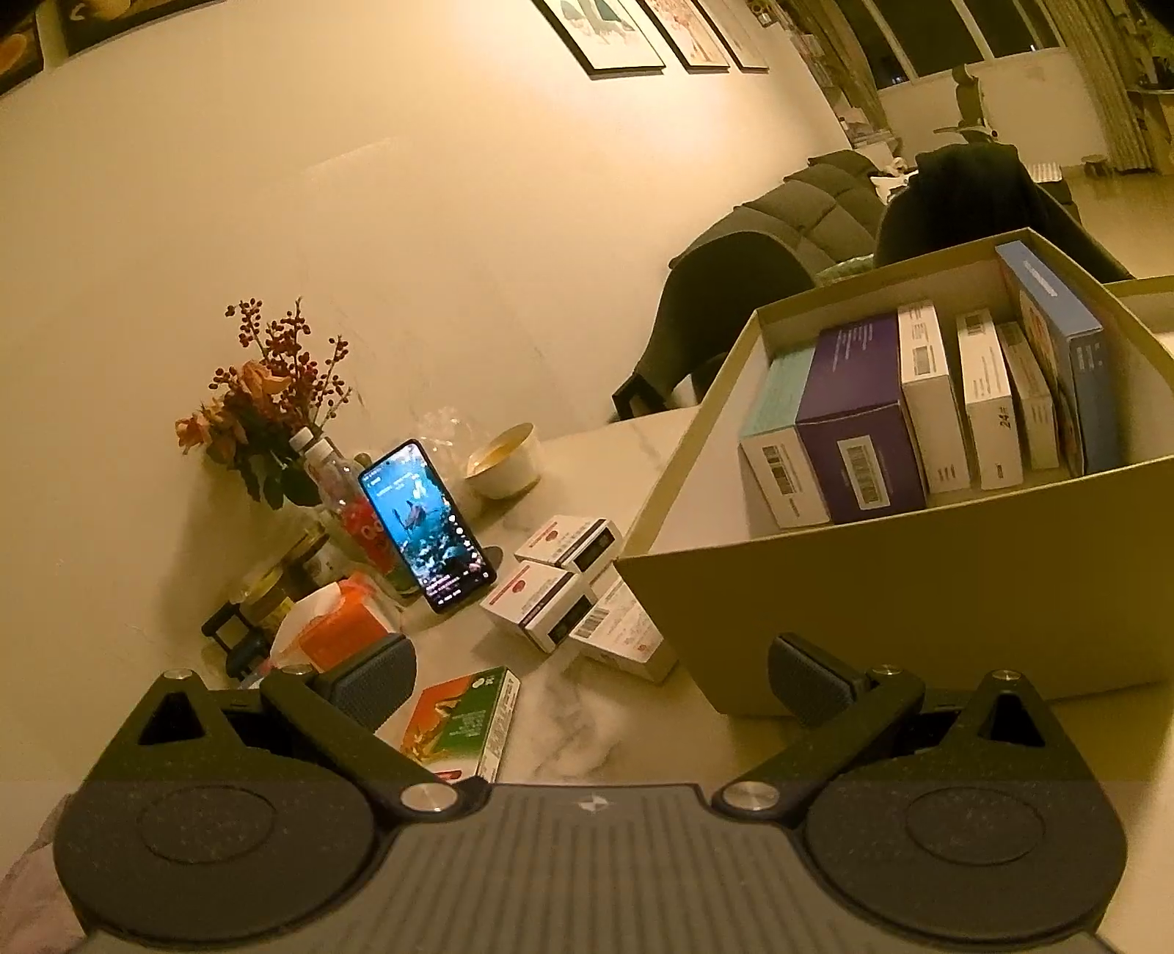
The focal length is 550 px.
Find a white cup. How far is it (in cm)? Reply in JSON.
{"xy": [507, 465], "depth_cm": 64.8}
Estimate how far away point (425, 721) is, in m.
0.361
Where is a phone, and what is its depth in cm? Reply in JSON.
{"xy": [417, 511], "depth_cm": 51.3}
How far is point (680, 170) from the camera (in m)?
1.502
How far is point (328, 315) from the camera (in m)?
0.777
